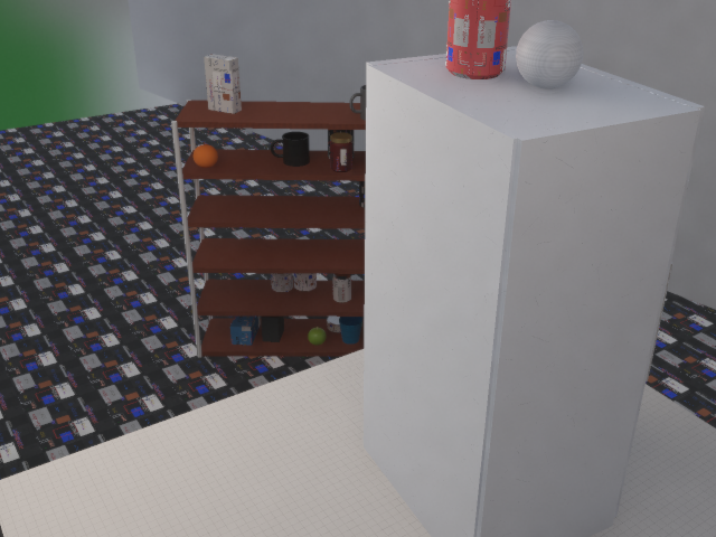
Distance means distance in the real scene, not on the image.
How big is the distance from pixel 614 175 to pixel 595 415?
0.297m

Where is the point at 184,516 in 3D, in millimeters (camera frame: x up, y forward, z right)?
(-316, 1031, -222)

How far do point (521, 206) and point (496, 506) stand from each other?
1.190ft

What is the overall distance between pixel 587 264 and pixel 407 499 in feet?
1.434

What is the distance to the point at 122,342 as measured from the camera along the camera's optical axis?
8.904 ft

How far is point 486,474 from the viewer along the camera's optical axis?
2.764 ft

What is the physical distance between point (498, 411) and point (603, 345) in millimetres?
138

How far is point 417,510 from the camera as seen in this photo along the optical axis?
3.336ft

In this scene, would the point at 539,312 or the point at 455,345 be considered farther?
the point at 455,345

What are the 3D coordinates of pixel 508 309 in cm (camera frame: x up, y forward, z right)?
(-3.8, 74.6, 14.2)

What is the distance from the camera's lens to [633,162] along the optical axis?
73.8 centimetres

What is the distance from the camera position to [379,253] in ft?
3.141

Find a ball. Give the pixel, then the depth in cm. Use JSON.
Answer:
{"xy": [549, 54], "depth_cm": 76.4}

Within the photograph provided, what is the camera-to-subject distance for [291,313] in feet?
8.415

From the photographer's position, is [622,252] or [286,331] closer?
[622,252]

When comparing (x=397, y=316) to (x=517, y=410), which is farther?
(x=397, y=316)

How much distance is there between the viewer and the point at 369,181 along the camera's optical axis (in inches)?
37.04

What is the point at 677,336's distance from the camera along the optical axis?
2748mm
